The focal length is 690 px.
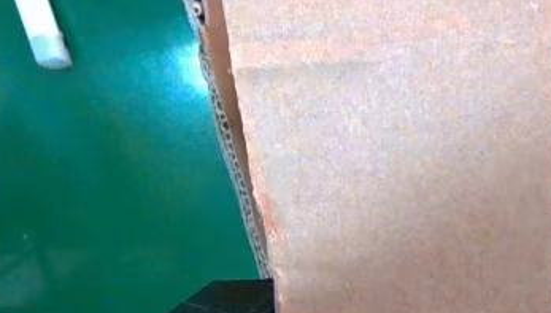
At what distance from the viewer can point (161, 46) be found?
4.660 ft

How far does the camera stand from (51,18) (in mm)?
1496

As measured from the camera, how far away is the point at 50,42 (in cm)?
151.2

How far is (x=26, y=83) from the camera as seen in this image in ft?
5.222

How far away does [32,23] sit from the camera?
1508mm

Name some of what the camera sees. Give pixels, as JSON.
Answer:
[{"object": "carton", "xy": [396, 86]}]

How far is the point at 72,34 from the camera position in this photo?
1.498 metres
